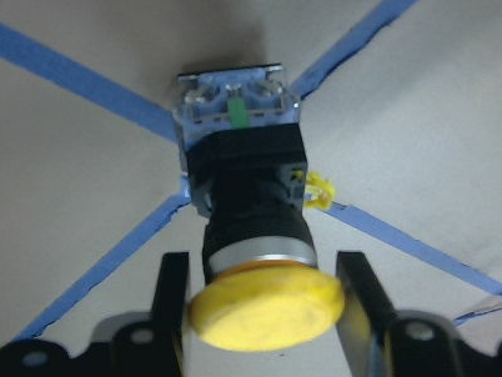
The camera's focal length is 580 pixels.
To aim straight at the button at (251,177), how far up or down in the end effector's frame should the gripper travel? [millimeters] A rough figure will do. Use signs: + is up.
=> +30
